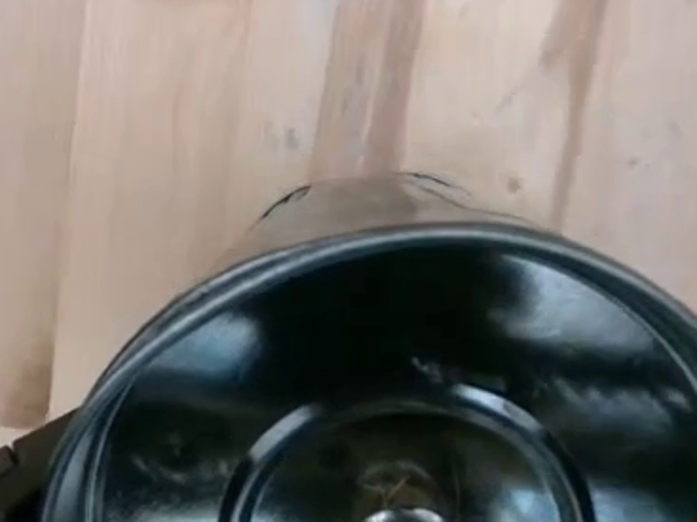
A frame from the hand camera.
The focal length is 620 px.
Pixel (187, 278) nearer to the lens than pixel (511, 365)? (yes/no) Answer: no
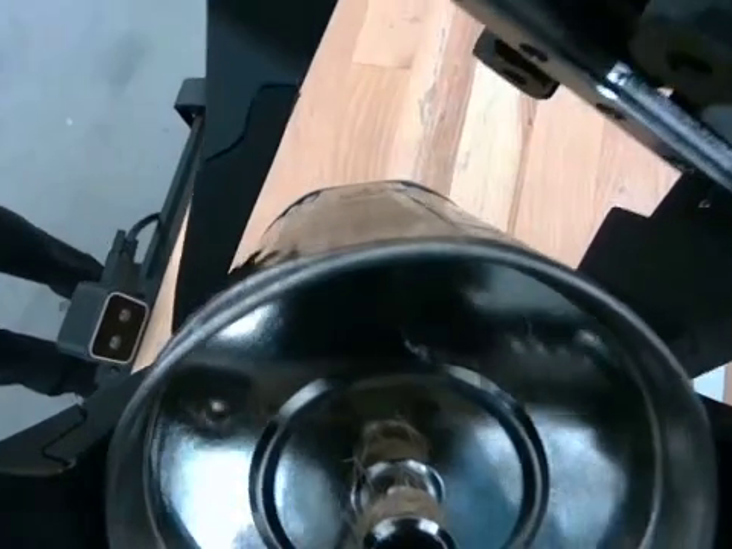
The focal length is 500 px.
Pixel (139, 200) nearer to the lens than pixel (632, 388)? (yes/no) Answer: no
